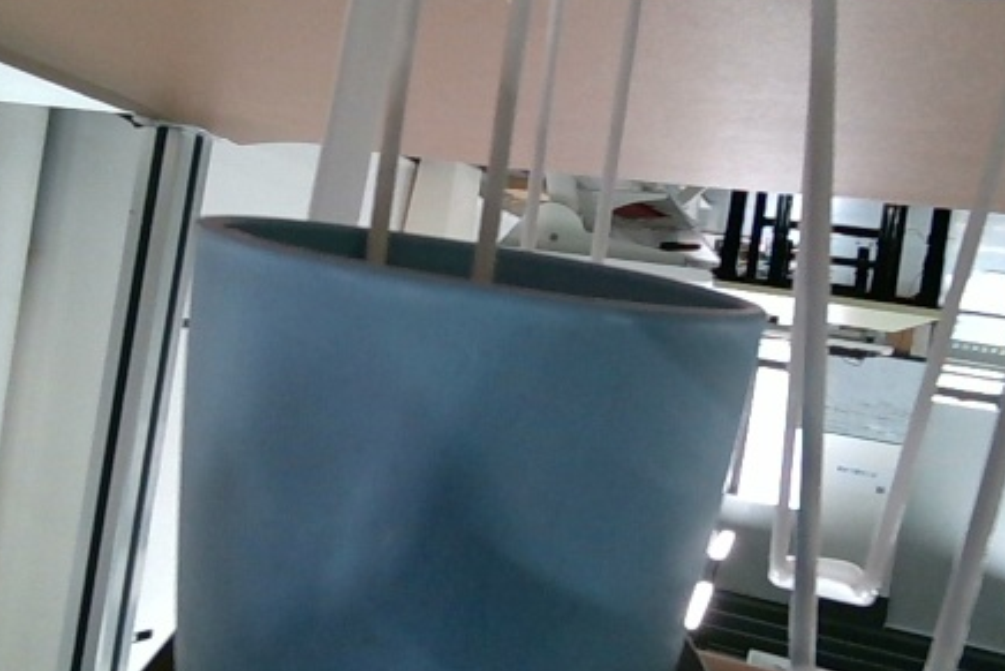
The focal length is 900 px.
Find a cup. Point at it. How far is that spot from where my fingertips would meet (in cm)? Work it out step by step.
Where the fingertips would meet: at (433, 649), depth ≈ 16.4 cm
Cup: at (436, 531), depth ≈ 9.0 cm
Forward = object depth - fingertip depth = 9.0 - 16.4 = -7.4 cm
Right of the fingertips ≈ 0.5 cm
Down from the fingertips ≈ -4.0 cm
Distance = √(forward² + right² + down²) = √((-7.4)² + 0.5² + (-4.0)²) = 8.4 cm
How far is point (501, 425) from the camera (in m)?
0.087
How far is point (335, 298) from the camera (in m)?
0.087
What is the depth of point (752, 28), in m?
0.287
